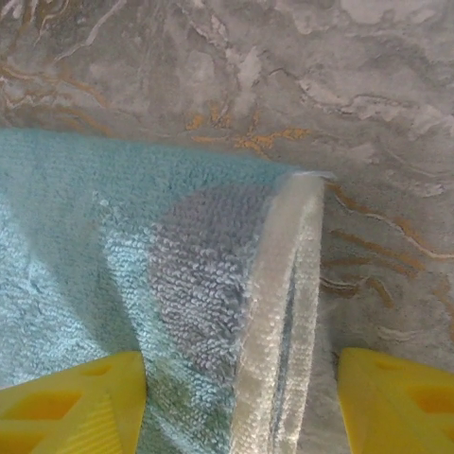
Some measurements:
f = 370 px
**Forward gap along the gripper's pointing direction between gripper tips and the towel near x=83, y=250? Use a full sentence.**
Along the tool axis, the towel near x=83, y=250 sits beyond the tool tip by 1.5 centimeters.

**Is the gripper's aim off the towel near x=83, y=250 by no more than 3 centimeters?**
no

